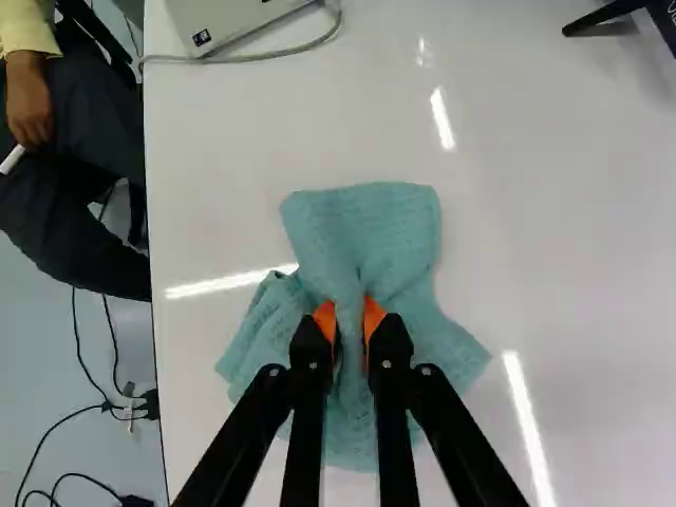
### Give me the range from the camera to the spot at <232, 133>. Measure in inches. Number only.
9.9

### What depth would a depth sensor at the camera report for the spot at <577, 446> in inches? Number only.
6.9

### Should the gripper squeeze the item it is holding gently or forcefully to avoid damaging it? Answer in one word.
Gently

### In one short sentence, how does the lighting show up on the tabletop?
Bright streaks of light reflect off its glossy surface.

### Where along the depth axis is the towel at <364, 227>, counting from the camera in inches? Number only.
7.8

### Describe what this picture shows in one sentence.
A black gripper with orange tips pinches a crumpled teal cloth on a glossy white table, while a seated person in dark trousers is partly visible at the left.

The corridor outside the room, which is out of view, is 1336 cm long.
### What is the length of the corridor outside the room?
1336 cm

